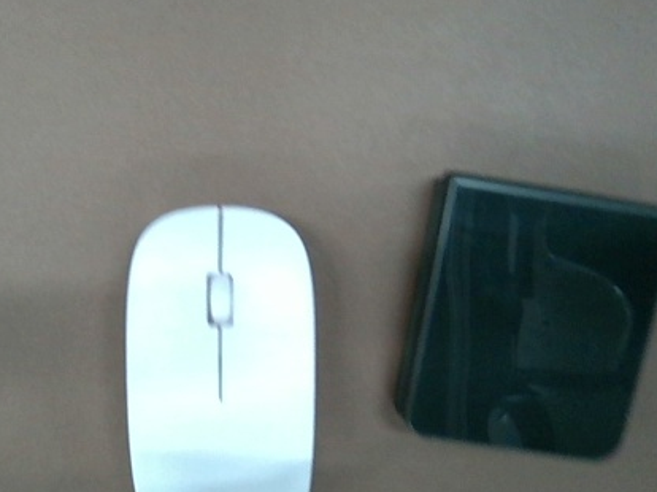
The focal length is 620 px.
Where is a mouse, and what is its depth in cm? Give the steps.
Location: (219, 281)
Opposite edges: (126, 376), (315, 376)
Apparent size = 315 - 126 = 189 px
True size: about 5.6 cm
Distance from the camera = focal length * true size / apparent size = 620 * 5.6 / 189 = 18.4 cm
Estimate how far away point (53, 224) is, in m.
0.20
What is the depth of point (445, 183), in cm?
19.0
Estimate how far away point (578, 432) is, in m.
0.20
